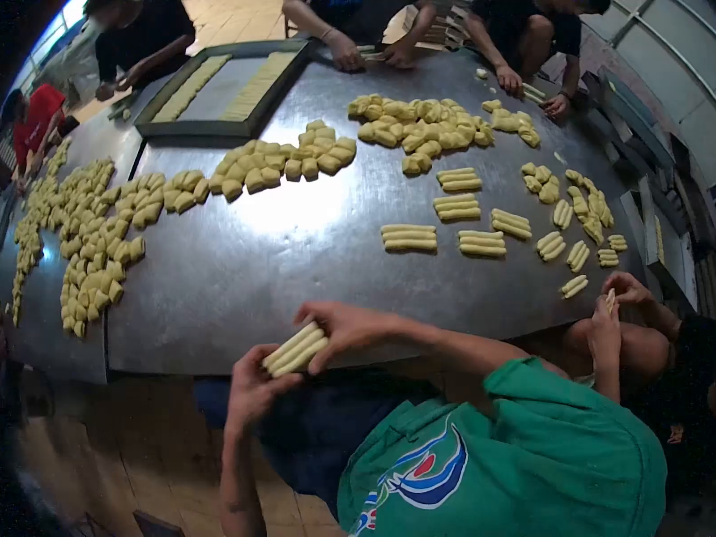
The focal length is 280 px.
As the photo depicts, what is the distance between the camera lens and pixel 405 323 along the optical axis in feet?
1.109

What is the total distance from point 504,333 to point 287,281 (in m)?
0.403

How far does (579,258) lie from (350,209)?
546 mm

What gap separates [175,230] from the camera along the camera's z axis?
1.518ft

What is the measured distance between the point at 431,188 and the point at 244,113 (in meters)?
0.448

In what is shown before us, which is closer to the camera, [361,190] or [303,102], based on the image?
[361,190]

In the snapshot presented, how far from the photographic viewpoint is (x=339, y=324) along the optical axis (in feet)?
1.141

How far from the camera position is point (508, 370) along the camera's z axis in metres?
0.274

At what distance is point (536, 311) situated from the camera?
47.4 centimetres

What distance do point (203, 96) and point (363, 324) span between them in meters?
0.741

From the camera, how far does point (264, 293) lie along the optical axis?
1.460 feet

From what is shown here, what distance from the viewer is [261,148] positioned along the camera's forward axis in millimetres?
510

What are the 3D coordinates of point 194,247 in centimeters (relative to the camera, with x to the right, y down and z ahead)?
(-31.0, -4.2, 45.5)

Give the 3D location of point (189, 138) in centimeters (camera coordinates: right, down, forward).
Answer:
(-41.5, -31.2, 52.0)

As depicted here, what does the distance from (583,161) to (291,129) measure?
874 millimetres

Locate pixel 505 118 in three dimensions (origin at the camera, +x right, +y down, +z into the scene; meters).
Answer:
(0.394, -0.426, 0.602)

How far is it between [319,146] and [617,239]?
2.764 feet

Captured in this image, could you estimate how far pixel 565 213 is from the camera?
530 millimetres

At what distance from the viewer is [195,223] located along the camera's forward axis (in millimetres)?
472

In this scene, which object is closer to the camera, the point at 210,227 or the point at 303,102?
the point at 210,227
